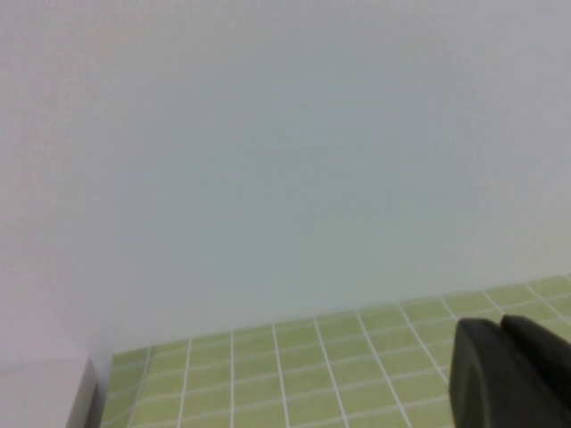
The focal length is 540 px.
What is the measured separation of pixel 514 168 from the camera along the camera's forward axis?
533mm

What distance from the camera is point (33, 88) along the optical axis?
46.2cm

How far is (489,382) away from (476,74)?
1.538ft

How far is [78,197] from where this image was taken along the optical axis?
1.646 feet

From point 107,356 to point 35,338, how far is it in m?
0.073

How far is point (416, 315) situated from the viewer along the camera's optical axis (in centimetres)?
54.9

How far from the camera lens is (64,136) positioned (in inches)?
18.87

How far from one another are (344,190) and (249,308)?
6.30 inches

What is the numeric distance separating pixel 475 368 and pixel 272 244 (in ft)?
1.455

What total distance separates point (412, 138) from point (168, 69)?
0.756ft

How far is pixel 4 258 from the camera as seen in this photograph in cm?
51.6

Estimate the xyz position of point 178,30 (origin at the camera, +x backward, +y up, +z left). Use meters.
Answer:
(-0.457, 0.158, 0.091)

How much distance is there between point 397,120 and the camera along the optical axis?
504 millimetres

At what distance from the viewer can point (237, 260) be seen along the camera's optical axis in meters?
0.542

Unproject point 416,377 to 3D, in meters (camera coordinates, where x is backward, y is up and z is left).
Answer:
(-0.456, -0.132, -0.108)

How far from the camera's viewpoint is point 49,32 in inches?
17.59

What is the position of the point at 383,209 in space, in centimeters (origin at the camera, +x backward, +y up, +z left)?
(-53.5, 1.0, -9.5)

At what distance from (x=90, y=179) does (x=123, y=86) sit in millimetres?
92
